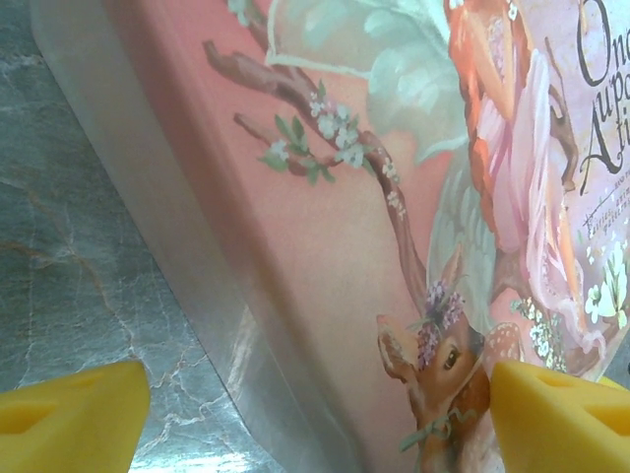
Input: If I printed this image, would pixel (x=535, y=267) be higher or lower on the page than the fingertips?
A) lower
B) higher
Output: B
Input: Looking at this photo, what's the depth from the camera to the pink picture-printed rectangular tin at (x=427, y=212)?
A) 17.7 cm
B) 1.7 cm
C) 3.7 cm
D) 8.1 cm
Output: D
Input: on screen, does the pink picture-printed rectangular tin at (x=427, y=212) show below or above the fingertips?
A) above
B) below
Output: A
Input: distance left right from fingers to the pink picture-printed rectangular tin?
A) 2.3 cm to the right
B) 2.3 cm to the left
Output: A
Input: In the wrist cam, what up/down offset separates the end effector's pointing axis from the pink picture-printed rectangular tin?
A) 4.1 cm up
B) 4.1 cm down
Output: A
